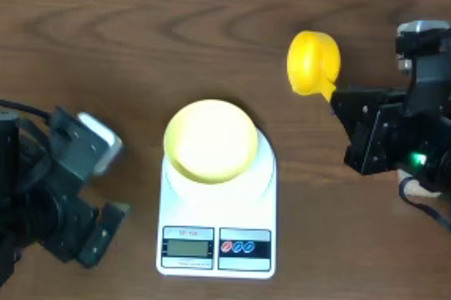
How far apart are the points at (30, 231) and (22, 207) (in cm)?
2.2
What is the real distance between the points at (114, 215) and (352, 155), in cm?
22.4
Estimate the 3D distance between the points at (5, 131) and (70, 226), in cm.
13.4
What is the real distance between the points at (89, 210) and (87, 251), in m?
0.055
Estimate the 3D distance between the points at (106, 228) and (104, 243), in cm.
1.5
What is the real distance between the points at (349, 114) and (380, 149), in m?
0.079
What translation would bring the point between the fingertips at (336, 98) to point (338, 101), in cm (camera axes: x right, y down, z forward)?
0.0, 0.5, -0.8
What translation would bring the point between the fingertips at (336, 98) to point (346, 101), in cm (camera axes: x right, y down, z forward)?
0.5, 0.7, -2.1
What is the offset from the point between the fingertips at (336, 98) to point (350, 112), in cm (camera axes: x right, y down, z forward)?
1.1, 1.6, -1.2
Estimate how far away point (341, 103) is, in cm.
71.0
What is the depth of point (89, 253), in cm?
68.6
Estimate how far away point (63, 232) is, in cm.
66.6
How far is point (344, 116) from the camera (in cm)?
70.6
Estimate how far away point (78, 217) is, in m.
0.655
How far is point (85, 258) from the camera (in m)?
0.689
